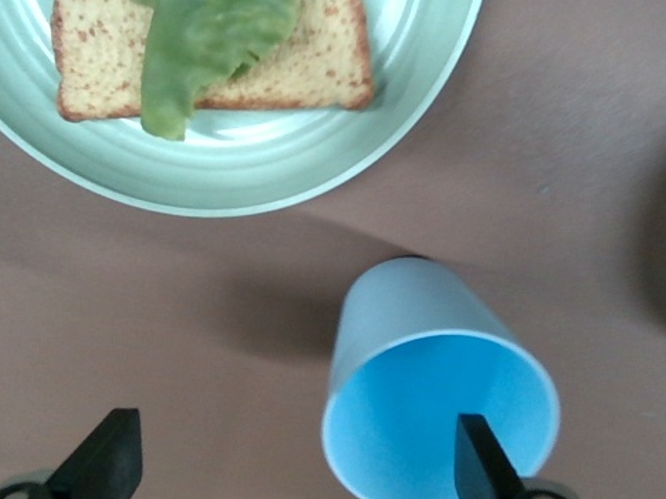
[INFO] farther one between the spot at pixel x=123, y=364 and the spot at pixel x=374, y=105: the spot at pixel x=123, y=364
[INFO] depth reading for the spot at pixel x=42, y=123: 0.200 meters
[INFO] further back: the spot at pixel x=415, y=17 or the spot at pixel x=488, y=232: the spot at pixel x=488, y=232
[INFO] 3D distance between the spot at pixel x=392, y=86 and the spot at pixel x=42, y=123: 0.134 meters
[INFO] Euclidean the spot at pixel x=415, y=17–the spot at pixel x=486, y=392: 0.149 meters
[INFO] 3D distance between the spot at pixel x=374, y=105 and the spot at pixel x=488, y=232: 0.079 meters
